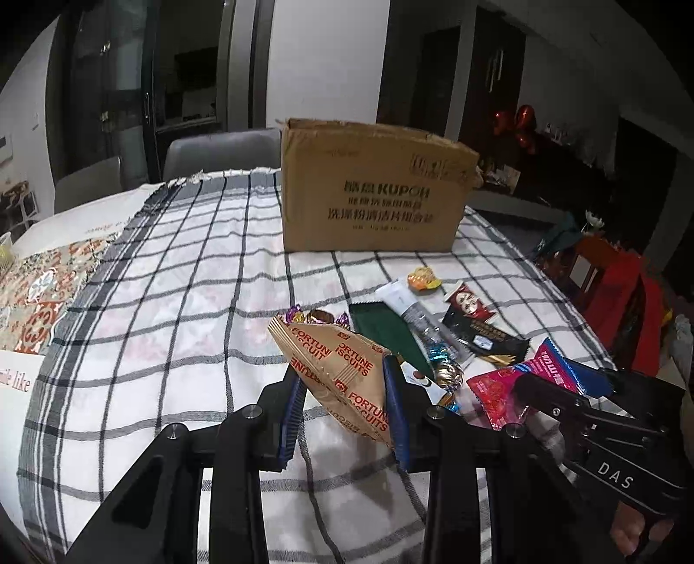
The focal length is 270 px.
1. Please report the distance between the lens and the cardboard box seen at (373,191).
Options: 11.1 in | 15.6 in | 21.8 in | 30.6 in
11.1 in
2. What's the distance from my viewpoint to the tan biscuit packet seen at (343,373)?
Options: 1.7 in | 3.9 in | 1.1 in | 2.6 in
3.9 in
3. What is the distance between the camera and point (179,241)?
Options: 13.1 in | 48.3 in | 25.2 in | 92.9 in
13.1 in
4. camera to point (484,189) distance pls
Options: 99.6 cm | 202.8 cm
202.8 cm
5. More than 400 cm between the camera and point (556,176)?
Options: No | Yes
No
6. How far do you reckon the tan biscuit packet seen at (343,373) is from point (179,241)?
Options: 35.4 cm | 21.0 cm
35.4 cm
